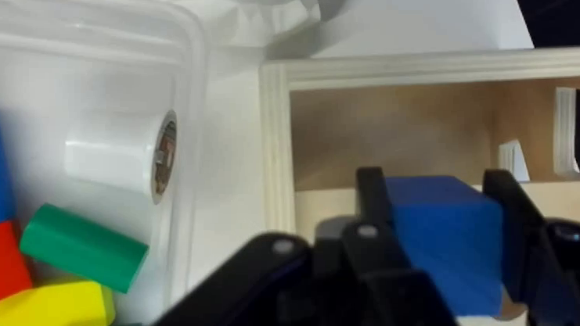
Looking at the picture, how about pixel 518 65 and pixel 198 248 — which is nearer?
pixel 518 65

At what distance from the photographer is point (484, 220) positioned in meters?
0.148

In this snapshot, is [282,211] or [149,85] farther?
[149,85]

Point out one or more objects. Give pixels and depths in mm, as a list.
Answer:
- blue block (448, 245): 149 mm

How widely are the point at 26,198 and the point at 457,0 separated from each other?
0.897 ft

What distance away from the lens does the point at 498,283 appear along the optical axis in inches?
5.78

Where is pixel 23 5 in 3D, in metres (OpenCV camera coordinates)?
(-0.102, -0.061, 0.226)

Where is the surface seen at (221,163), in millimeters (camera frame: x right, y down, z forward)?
(-39, 0, 339)

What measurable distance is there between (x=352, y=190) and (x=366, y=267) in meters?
0.111

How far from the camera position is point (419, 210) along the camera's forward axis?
15.1 cm

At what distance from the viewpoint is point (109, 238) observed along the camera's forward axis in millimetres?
321

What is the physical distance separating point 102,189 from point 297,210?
0.162 m

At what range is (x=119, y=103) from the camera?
328 mm

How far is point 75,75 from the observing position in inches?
12.83

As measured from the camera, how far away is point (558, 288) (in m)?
0.104

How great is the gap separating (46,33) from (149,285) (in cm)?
15.4

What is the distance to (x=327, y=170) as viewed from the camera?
13.33 inches

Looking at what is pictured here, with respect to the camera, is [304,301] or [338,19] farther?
[338,19]
